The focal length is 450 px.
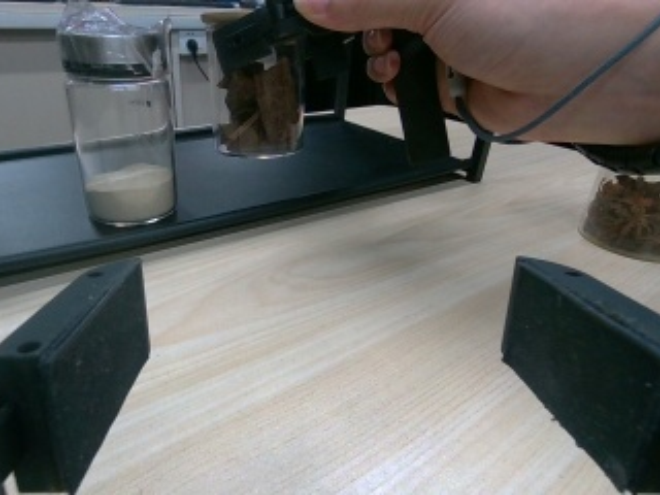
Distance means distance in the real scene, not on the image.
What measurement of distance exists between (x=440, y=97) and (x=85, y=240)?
209 mm

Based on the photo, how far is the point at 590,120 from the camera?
193mm

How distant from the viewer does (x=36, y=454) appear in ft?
0.209

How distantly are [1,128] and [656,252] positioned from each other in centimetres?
164.2

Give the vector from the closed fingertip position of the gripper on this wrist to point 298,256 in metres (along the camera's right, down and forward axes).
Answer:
(-0.018, -0.002, 0.154)

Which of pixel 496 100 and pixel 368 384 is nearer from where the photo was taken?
pixel 368 384

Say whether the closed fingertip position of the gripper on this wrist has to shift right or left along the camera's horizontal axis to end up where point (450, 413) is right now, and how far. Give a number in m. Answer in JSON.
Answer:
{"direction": "right", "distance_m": 0.046}

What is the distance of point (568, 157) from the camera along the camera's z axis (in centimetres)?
50.9

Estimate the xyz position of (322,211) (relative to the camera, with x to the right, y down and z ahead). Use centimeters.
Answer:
(-0.6, -2.6, 33.1)

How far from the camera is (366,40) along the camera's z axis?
0.247 m

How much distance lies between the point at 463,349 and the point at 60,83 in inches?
62.69

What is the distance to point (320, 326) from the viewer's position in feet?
0.692

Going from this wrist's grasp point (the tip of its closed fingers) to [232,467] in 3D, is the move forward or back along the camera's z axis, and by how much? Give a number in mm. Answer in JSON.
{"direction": "forward", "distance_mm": 29}

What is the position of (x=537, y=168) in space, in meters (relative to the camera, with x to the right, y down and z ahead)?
(0.206, -0.080, 0.468)

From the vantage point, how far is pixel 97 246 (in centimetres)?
23.2

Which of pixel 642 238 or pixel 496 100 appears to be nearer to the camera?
pixel 496 100

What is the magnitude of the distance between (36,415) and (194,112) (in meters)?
1.796

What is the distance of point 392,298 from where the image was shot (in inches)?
9.35

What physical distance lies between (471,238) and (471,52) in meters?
0.145

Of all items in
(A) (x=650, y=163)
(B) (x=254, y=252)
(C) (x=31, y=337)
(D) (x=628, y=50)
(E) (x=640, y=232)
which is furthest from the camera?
(E) (x=640, y=232)

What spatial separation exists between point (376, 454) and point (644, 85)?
0.555ft

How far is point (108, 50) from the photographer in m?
0.214

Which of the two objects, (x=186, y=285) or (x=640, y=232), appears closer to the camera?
(x=186, y=285)

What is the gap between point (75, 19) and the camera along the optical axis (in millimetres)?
215

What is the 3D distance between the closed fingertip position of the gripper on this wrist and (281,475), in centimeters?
7.3

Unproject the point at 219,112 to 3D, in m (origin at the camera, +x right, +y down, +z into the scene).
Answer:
(-0.075, -0.092, 0.298)

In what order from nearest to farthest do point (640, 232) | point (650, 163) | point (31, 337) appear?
1. point (31, 337)
2. point (650, 163)
3. point (640, 232)
